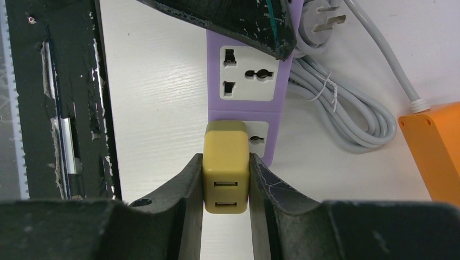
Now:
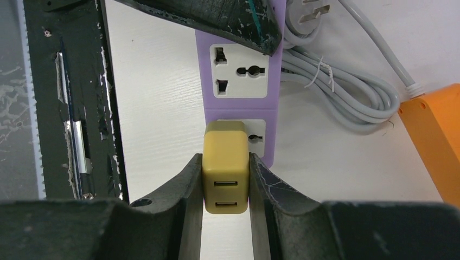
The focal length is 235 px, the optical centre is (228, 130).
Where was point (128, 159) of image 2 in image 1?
[122, 160]
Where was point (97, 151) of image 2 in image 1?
[88, 151]
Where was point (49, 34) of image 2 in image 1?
[33, 21]
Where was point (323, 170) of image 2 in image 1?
[324, 178]
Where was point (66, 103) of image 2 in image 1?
[53, 98]
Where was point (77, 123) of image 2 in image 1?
[66, 120]
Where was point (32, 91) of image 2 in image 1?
[13, 83]
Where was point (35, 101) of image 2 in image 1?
[17, 94]
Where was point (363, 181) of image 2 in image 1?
[362, 190]
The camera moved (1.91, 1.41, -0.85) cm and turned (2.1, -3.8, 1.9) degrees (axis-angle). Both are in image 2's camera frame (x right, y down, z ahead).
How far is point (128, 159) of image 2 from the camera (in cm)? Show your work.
Match in image 1: (122, 160)
Lens distortion: small
With the camera's turn undone = (122, 160) rotated by (-2.1, 3.8, -1.9) degrees = (141, 171)
Parallax in x = 141 - 128 = 13 px
Pixels from centre = 141 - 228 = -87 px
Depth = (focal length × move right - pixels from centre × move ahead) / parallax = (235 × 1.91 - (-87) × (-0.85)) / 13 = (448.85 - 73.95) / 13 = 374.9 / 13 = 28.8 cm
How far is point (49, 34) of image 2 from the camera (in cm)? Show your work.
Match in image 1: (33, 21)
Lens distortion: small
With the camera's turn undone = (33, 21) rotated by (-2.1, 3.8, -1.9) degrees = (58, 42)
Parallax in x = 58 - 49 = 9 px, too small to triangulate
Depth by eye ≈ 32.0 cm
